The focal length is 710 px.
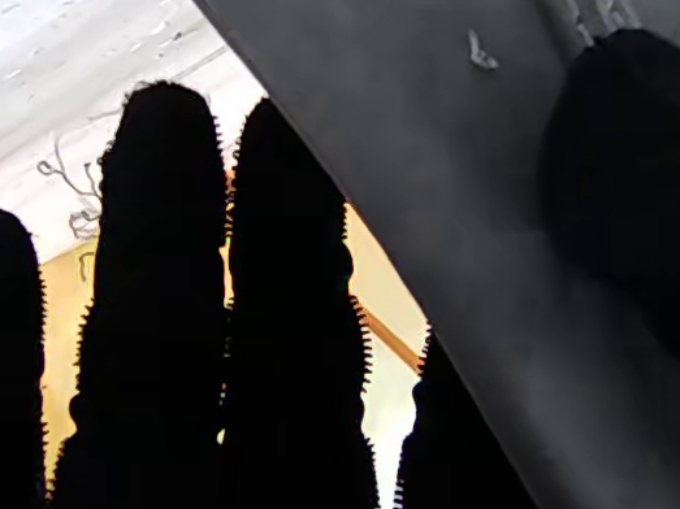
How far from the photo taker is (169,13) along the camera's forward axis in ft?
0.778

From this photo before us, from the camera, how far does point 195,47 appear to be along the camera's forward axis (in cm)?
28.0

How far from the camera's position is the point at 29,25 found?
0.190 m

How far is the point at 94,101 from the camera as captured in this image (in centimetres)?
26.9
